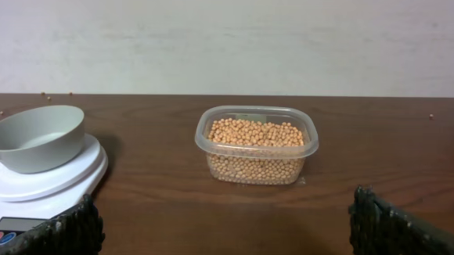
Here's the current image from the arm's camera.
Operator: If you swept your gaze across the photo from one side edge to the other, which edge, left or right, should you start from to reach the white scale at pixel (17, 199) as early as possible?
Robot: left
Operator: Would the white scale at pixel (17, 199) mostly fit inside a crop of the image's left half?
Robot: yes
